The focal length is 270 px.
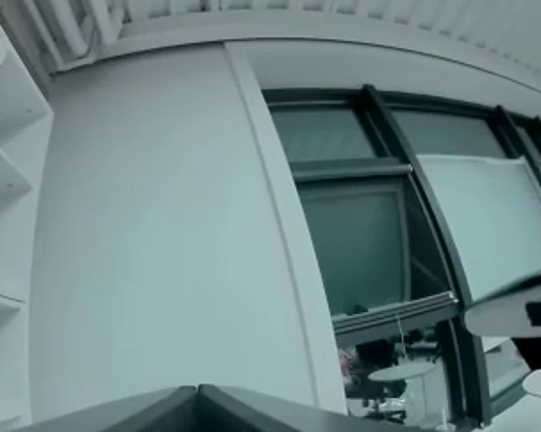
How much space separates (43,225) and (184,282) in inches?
24.43

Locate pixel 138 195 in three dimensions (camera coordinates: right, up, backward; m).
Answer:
(-0.491, 0.091, -0.940)

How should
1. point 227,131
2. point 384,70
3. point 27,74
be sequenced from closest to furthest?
point 27,74
point 227,131
point 384,70

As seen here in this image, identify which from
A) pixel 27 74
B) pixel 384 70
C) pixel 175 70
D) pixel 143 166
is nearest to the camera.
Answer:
pixel 27 74

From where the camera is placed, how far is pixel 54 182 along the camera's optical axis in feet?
2.937

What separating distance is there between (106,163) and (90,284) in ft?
1.714

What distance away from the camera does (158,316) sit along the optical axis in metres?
0.755

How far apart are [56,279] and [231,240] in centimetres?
65.0

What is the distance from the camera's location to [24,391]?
1.093 feet

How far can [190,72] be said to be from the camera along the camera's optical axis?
133.1 centimetres

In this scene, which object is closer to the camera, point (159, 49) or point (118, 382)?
point (118, 382)

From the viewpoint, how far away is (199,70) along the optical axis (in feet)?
4.419

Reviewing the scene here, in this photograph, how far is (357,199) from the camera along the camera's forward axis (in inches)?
64.87

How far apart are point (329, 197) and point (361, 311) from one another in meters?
0.654

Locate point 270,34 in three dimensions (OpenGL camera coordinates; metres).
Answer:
(0.045, 1.068, -1.508)

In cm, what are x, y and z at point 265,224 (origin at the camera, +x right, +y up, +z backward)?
(-1.8, -2.8, -98.8)

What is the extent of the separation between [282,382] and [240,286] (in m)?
0.339

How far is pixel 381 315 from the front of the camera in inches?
47.23

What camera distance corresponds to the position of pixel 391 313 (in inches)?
47.79

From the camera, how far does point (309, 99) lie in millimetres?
1876

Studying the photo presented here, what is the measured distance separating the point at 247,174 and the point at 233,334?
61.2 cm

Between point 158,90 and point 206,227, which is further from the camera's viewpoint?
point 158,90

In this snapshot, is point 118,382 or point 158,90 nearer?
point 118,382
